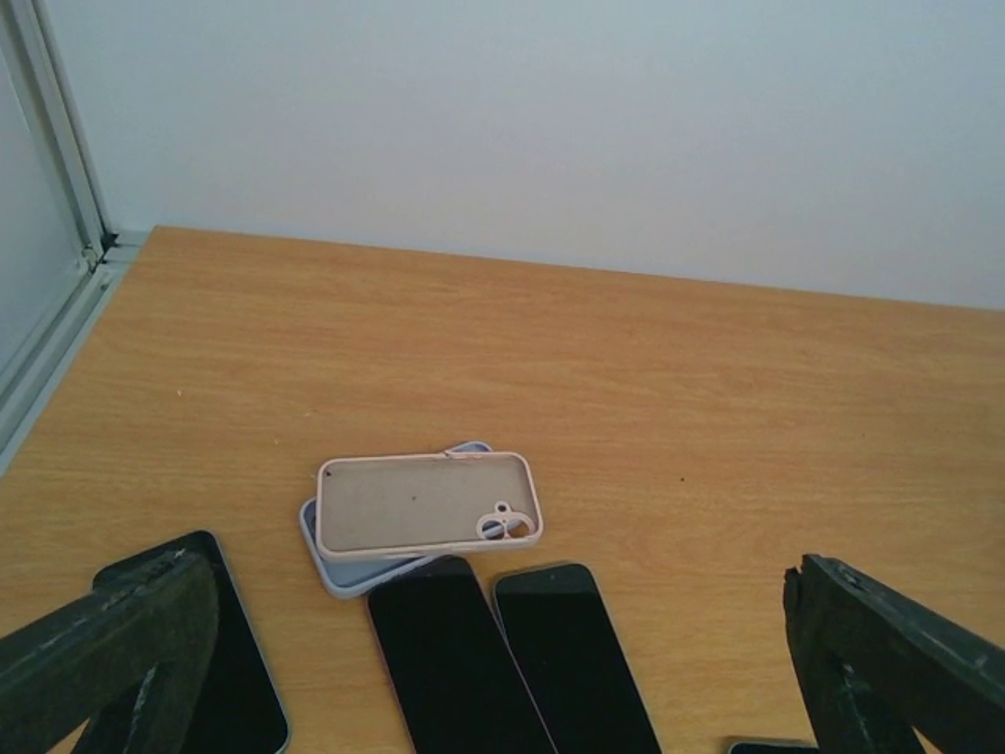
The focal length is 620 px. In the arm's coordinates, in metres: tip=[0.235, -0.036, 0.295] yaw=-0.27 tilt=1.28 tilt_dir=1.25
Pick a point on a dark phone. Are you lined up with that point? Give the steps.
Dark phone: at (239, 715)
Where the gripper would land if it went straight down: below the picture
Offset right in the picture ~ -0.088 m
Offset up in the picture ~ 0.064 m
Picture right, in the arm's axes = (cos(yaw), sin(yaw)) = (cos(-0.27), sin(-0.27)) = (0.964, -0.267)
Picture up, in the arm's axes = (-sin(yaw), cos(yaw)) = (0.267, 0.964)
Move = offset right * picture right + offset up * picture up = -0.088 * (0.964, -0.267) + 0.064 * (0.267, 0.964) = (-0.068, 0.085) m
New position = tip + move = (0.235, -0.036) + (-0.068, 0.085) = (0.167, 0.049) m
Length of the move = sqrt((-0.068)**2 + 0.085**2) = 0.109 m
Lined up (within 0.02 m)? 0.109 >= 0.02, so no
